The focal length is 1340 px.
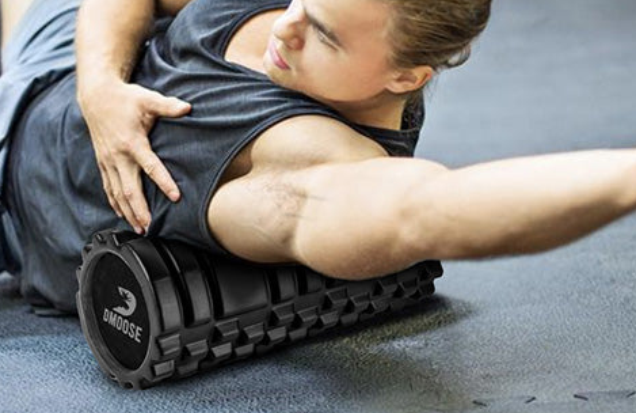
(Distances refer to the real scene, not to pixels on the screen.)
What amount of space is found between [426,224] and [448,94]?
2705 millimetres

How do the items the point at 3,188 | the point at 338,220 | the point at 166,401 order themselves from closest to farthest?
the point at 338,220, the point at 166,401, the point at 3,188

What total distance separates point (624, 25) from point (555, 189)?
4.08 metres

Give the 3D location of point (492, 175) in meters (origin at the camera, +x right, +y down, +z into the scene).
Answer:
(0.17, -0.03, 1.30)

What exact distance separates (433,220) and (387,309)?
646 mm

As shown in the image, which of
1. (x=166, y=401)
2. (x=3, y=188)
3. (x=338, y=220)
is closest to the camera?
(x=338, y=220)

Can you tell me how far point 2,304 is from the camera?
7.07 feet

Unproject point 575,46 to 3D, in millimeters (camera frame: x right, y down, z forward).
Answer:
(904, -560, 4706)

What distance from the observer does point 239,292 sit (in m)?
1.74

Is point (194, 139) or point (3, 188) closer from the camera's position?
point (194, 139)

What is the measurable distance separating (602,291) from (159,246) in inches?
28.7

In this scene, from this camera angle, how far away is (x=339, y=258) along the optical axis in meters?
1.47

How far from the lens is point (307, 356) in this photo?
1839 mm

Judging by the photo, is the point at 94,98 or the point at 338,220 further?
the point at 94,98

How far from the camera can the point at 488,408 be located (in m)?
1.63

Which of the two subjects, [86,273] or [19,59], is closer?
[86,273]

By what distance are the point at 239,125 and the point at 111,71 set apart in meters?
0.29

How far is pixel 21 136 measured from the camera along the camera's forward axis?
2021 millimetres

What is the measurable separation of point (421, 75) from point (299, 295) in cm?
37

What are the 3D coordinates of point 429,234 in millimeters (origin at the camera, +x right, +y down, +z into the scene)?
(112, 28, 1352)

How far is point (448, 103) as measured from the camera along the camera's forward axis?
385cm

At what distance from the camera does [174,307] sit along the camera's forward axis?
1.69 meters

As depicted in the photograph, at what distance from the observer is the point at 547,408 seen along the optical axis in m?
1.61
